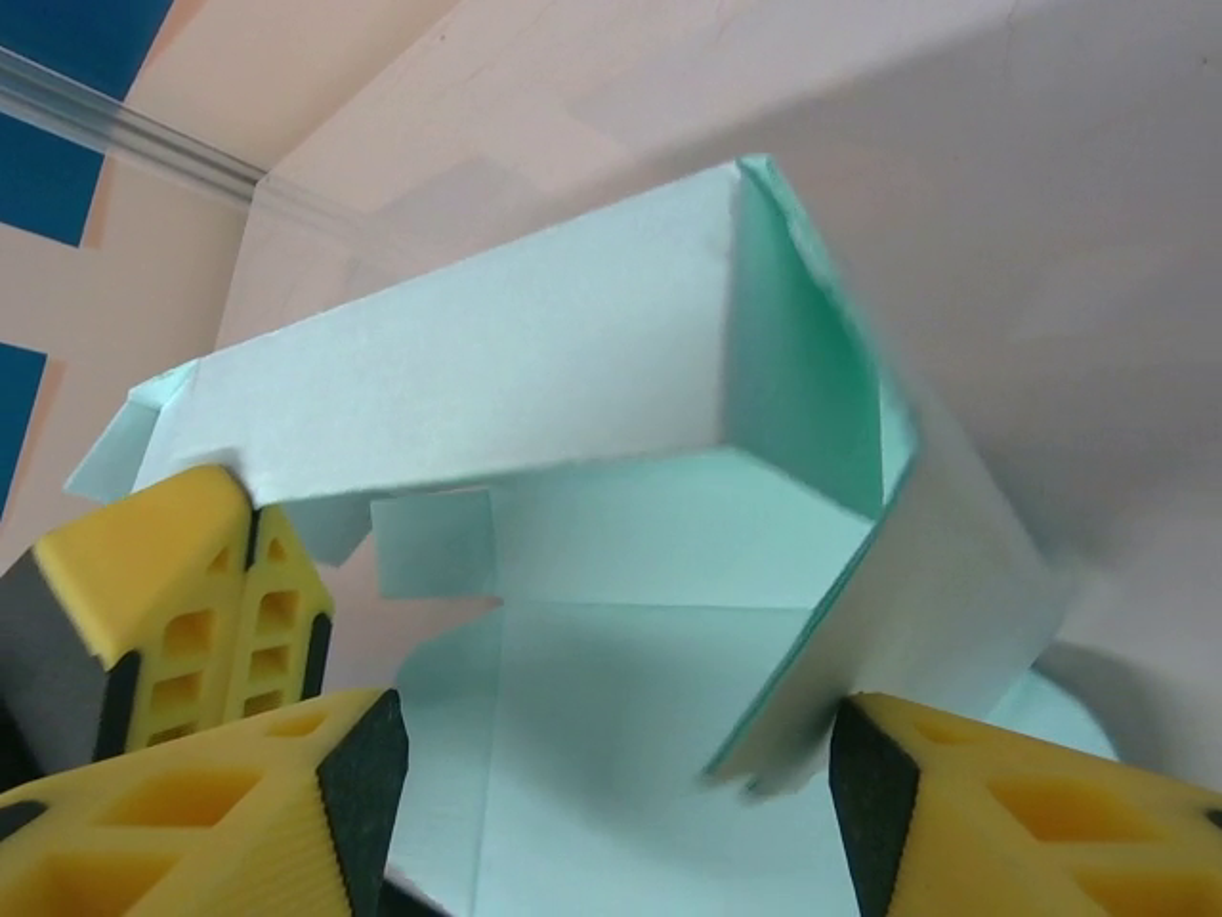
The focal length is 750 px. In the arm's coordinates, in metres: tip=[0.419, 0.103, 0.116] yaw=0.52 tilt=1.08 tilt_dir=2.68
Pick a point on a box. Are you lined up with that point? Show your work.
Box: pixel (571, 362)
Going straight down, the gripper lands at: (955, 733)
Gap right in the image ≈ 0.006 m (measured parallel to the ground, though from here the point appears left of the landing spot)
Gap up in the image ≈ 0.044 m
Image right, in the arm's axes = (cos(yaw), sin(yaw)) = (cos(0.52), sin(0.52)) = (0.868, 0.497)
Image up, in the arm's axes = (-sin(yaw), cos(yaw)) = (-0.497, 0.868)
Move = gap right × image right + gap up × image up = 0.006 × (0.868, 0.497) + 0.044 × (-0.497, 0.868) = (-0.017, 0.041) m
Goal = tip + move = (0.419, 0.103) + (-0.017, 0.041) = (0.402, 0.144) m
Length of the move = √((-0.017)² + 0.041²) = 0.044 m
Lined up (within 0.02 m)? 0.044 ≥ 0.02, so no
